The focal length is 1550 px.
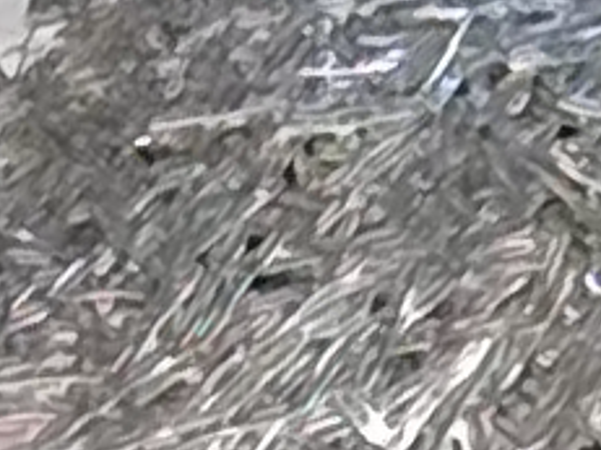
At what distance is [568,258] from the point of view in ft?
2.132

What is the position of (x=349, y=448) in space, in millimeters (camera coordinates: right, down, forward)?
(20, 89, 617)

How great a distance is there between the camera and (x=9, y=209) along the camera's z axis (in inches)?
30.55

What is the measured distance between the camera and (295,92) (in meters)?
0.770

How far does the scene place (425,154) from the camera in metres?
0.705

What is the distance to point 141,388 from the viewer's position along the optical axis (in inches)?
25.89

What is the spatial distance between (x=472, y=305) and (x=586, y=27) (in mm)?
183

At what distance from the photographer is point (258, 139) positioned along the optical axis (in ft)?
2.436

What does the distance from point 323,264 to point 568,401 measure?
12.6cm

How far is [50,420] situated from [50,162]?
18.8 centimetres

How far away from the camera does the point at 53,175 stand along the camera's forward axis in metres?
0.790

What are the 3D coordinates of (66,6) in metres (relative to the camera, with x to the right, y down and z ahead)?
(-0.140, -0.130, 0.926)

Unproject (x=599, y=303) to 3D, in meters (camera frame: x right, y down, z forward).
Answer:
(0.121, 0.032, 0.628)

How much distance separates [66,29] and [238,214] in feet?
0.814

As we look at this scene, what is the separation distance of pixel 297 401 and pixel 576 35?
0.800ft

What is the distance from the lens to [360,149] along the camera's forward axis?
719 millimetres

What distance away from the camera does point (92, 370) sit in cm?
67.4
